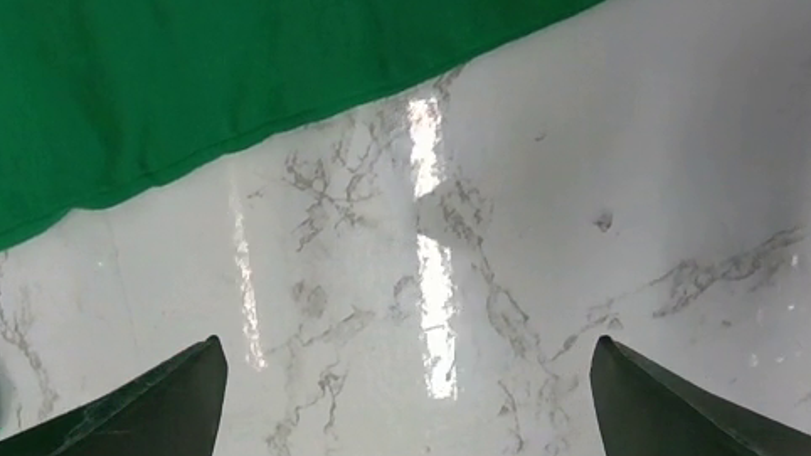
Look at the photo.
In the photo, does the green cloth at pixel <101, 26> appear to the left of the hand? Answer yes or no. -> yes
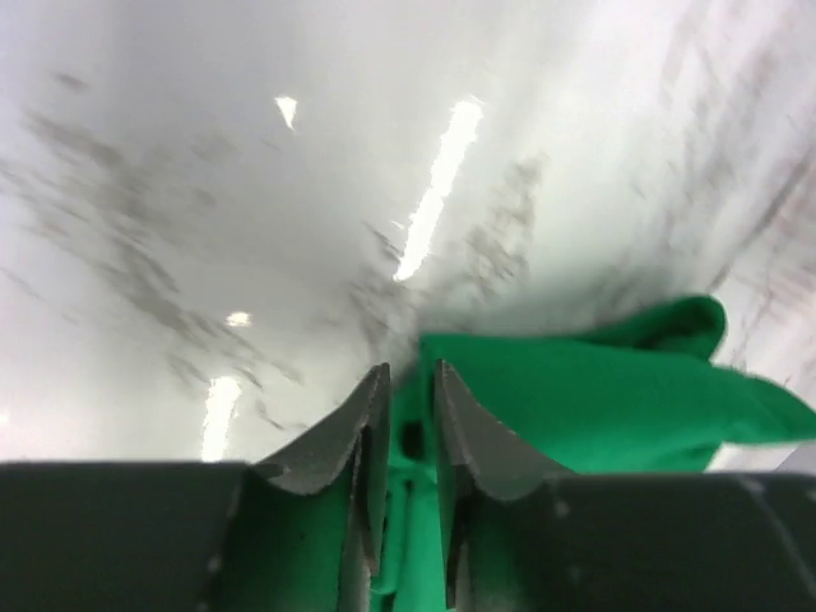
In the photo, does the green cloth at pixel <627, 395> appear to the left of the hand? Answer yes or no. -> no
